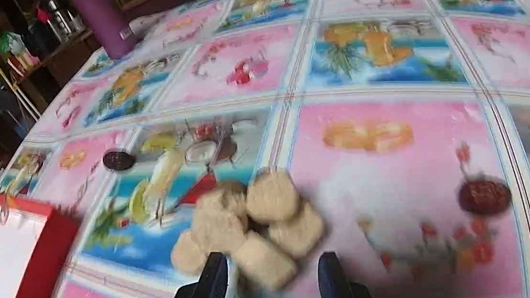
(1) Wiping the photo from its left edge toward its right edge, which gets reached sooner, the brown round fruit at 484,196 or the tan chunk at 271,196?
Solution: the tan chunk
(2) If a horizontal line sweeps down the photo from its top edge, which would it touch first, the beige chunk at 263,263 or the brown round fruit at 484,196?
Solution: the brown round fruit
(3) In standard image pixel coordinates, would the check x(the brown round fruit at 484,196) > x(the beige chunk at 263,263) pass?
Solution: yes
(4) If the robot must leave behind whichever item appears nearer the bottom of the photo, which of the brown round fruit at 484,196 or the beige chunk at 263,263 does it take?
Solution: the brown round fruit
